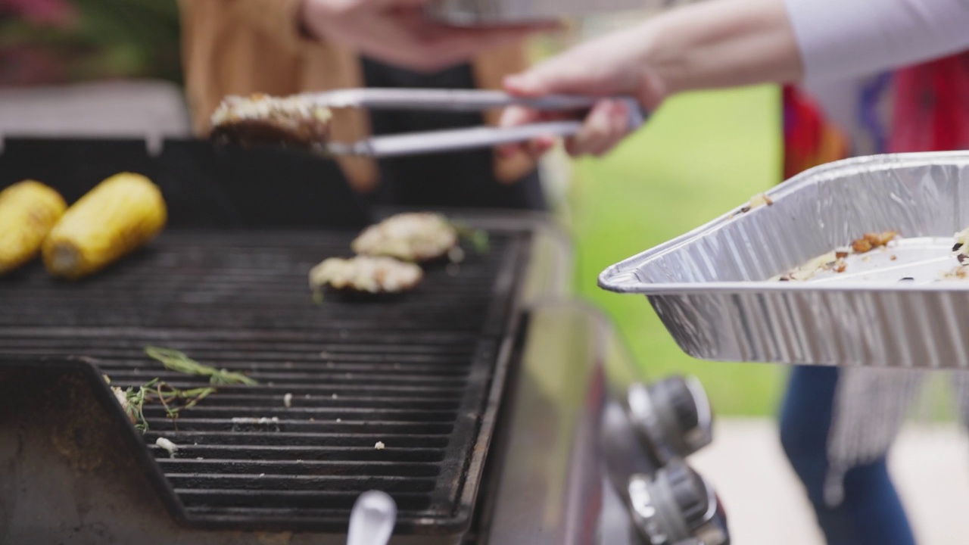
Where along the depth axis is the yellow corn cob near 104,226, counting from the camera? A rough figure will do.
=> approximately 95 cm
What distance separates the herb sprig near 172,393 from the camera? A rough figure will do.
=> approximately 75 cm
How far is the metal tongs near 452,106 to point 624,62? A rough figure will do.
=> approximately 14 cm
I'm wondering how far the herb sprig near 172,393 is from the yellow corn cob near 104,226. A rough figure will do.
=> approximately 25 cm
